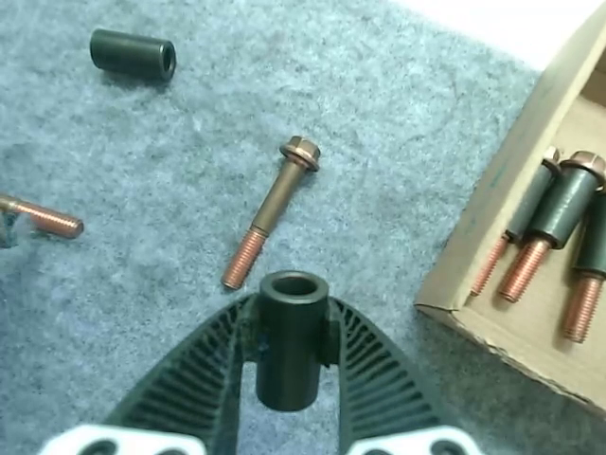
Suppose you trimmed away the left half of the picture. Would most of the cardboard box @ (562, 116) remain?
Yes.
In normalised coordinates running from -1 at the left edge to +1 at the right edge, is the cardboard box @ (562, 116)'s horizontal coordinate negative or positive?
Positive.
